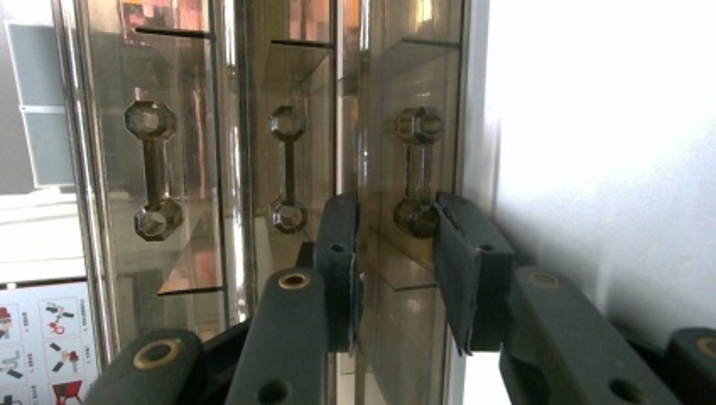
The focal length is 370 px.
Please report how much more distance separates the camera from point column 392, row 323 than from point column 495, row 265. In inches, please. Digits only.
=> 1.3
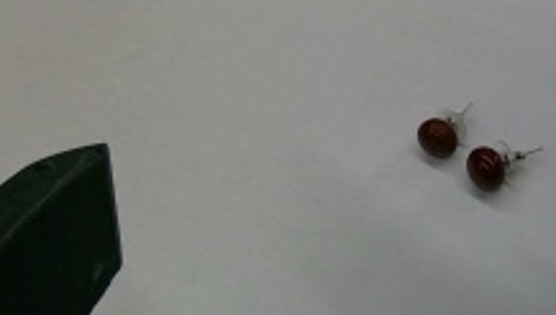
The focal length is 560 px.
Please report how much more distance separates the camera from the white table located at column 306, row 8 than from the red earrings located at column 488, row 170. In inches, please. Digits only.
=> 2.8
